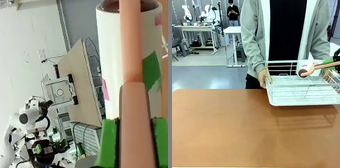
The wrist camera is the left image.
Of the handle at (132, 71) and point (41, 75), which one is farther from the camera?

Point (41, 75) is further.

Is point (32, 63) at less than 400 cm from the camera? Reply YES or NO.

NO.

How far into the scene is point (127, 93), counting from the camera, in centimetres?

Looks like 16.4 cm.

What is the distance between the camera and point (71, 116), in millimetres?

It's about 2893 mm away.

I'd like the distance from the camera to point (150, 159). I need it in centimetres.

I'd estimate 12.1 cm.

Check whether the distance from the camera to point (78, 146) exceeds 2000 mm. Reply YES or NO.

YES.

